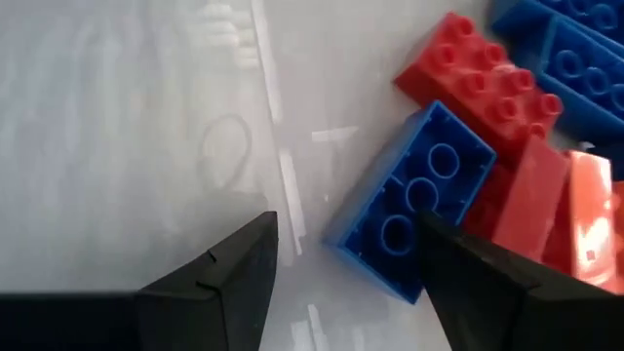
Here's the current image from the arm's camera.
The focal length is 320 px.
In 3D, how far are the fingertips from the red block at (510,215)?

5.6 centimeters

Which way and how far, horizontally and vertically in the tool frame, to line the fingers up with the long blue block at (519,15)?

right: 8.8 centimeters, up: 7.4 centimeters

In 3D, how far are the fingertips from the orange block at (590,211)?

9.0 centimeters

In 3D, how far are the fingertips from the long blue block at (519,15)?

13.4 centimeters

